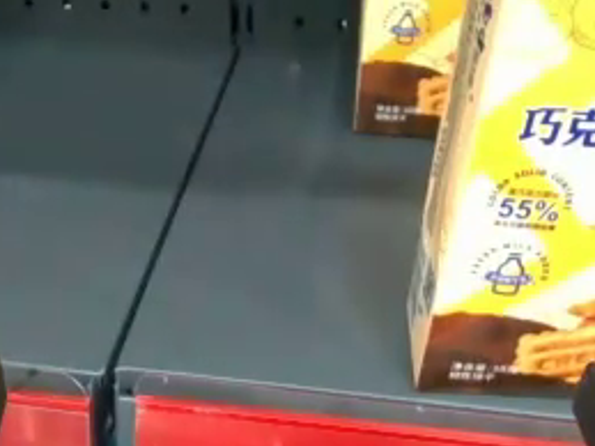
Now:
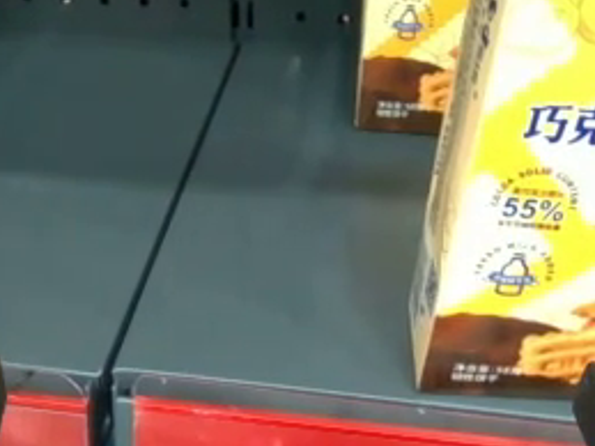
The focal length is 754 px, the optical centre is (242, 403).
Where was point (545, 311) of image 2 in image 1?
[541, 310]
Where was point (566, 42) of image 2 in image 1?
[559, 46]
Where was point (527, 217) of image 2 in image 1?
[522, 217]
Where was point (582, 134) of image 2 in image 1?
[576, 136]
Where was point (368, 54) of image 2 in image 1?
[367, 58]
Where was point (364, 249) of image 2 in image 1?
[362, 250]
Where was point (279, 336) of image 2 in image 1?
[278, 336]
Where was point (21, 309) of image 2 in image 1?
[24, 309]
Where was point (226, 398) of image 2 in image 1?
[226, 397]
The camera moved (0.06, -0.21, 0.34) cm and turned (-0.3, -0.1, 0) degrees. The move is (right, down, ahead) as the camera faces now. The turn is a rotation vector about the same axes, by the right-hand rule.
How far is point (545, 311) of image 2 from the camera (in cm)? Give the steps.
Same point in image 1: (541, 310)
Lens distortion: small
Corrected for the turn = (541, 310) rotated by (0.3, 0.1, 0) degrees = (543, 306)
Shift in y = 306 - 311 = -5 px, too small to triangulate
Depth ≈ 22.6 cm
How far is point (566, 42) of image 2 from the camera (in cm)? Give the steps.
Same point in image 1: (559, 46)
Lens distortion: small
Corrected for the turn = (559, 46) rotated by (0.3, 0.1, 0) degrees = (561, 41)
Shift in x = 561 - 566 = -5 px, too small to triangulate
Depth ≈ 16.9 cm
